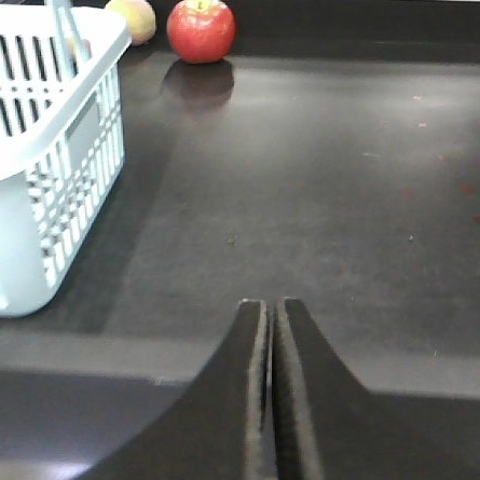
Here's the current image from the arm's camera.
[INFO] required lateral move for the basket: left
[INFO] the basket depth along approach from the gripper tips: 215 mm
